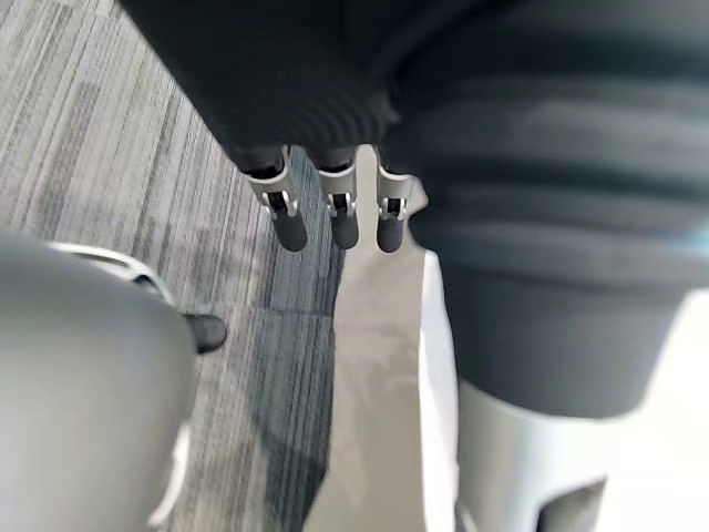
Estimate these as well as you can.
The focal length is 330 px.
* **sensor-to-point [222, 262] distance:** 21 inches
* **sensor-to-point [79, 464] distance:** 3 inches
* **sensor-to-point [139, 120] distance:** 21 inches
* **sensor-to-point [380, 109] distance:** 3 inches
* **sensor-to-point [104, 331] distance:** 4 inches
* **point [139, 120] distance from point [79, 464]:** 24 inches
